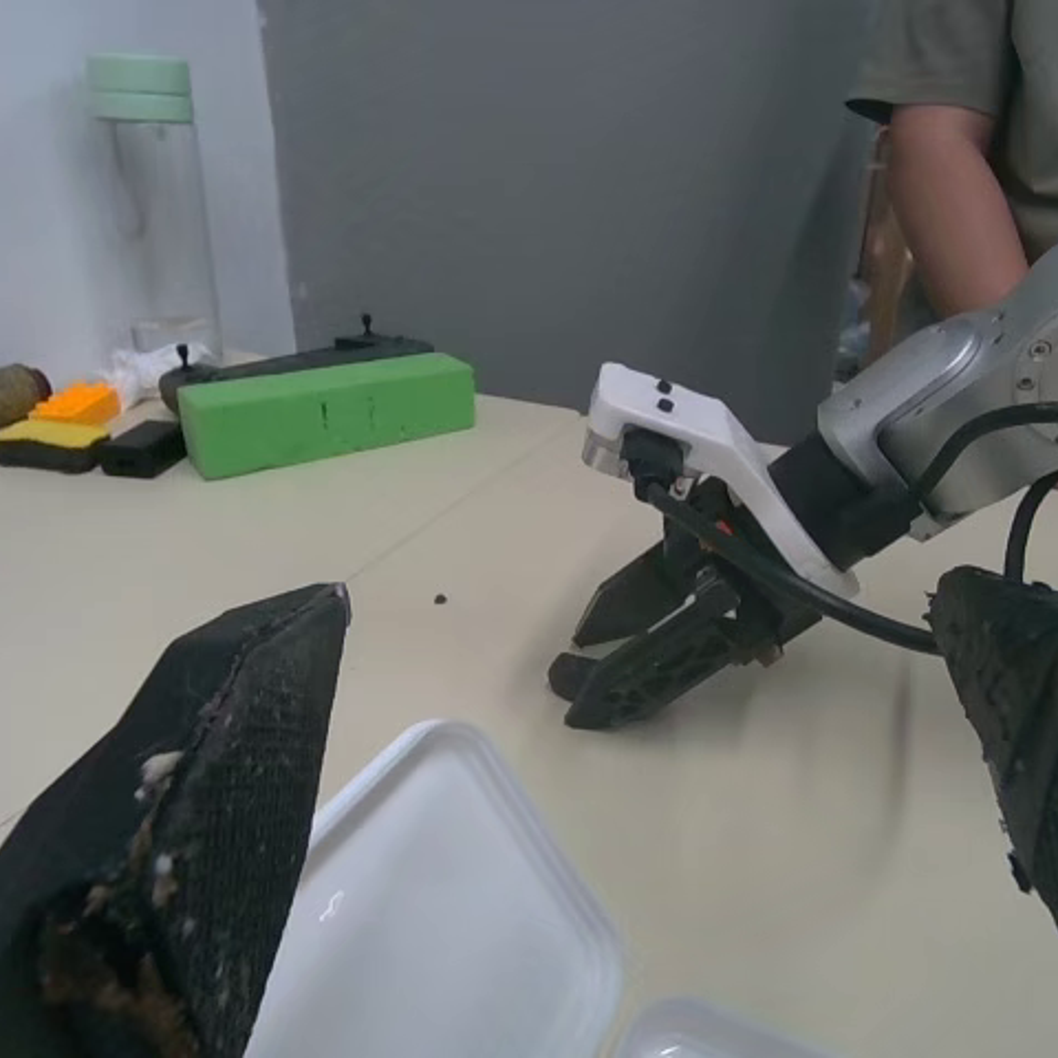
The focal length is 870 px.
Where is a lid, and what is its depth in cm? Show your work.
Location: (131, 87)
Endpoints: (90, 85), (191, 90)
Apparent size = sqrt((191 - 90)^2 + (90 - 85)^2) = 101 px
Physical size ≈ 6.8 cm
Depth = focal length * physical size / apparent size = 870 * 6.8 / 101 = 58.6 cm
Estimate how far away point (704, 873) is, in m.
0.27
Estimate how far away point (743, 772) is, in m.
0.31
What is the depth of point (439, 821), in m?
0.21
